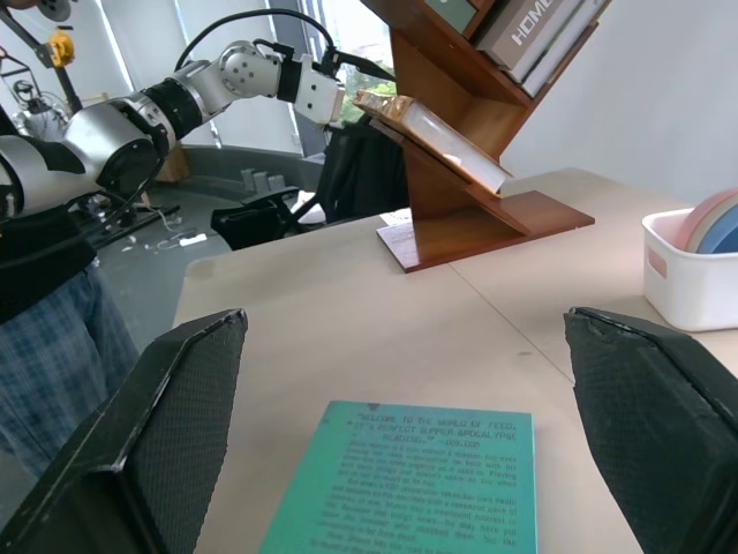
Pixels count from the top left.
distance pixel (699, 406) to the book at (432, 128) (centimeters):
50.4
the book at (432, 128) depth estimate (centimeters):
52.8
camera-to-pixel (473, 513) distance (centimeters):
25.5
